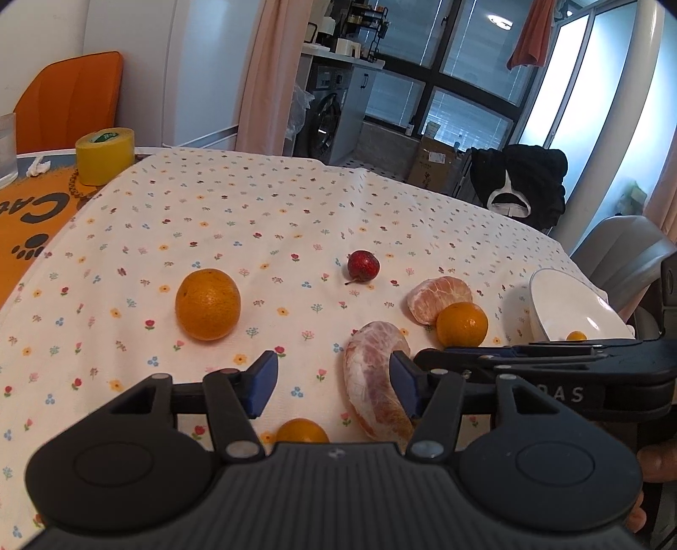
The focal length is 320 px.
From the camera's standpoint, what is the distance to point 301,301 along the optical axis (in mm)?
220

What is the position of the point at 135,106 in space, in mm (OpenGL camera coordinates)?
(-570, 502, -657)

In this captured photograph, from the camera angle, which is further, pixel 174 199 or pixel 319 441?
pixel 174 199

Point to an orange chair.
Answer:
(72, 97)

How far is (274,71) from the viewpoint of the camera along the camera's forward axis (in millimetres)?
897

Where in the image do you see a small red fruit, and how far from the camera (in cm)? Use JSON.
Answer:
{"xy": [363, 263], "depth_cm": 24.3}

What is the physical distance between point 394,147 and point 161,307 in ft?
8.772

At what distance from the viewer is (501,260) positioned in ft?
1.150

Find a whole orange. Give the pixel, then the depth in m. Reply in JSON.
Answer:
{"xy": [208, 305], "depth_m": 0.161}

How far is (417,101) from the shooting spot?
2.317m

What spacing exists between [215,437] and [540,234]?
0.604 metres

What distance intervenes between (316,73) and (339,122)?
1.952ft

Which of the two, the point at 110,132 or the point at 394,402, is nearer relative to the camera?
the point at 394,402

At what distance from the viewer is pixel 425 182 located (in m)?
2.314

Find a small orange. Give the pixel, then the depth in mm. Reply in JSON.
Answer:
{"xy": [303, 430], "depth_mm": 134}

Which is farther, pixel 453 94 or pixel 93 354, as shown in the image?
pixel 453 94

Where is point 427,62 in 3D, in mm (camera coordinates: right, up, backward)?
(774, 1844, -2087)

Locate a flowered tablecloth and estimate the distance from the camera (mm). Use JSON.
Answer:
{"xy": [254, 203], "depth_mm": 308}

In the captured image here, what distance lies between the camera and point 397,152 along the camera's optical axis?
8.261 ft

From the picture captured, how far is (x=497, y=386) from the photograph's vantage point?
0.083 m

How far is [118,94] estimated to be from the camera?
2.095 feet

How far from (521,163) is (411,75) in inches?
69.17
